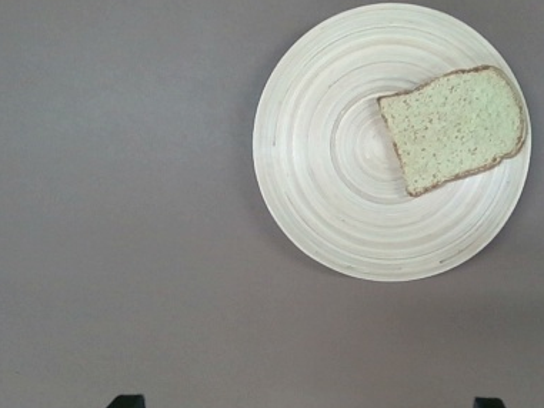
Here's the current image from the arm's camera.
| the bread - width (cm) | 14 |
| viewer distance to the bread (cm) | 60 |
| the plate depth estimate (cm) | 64 |
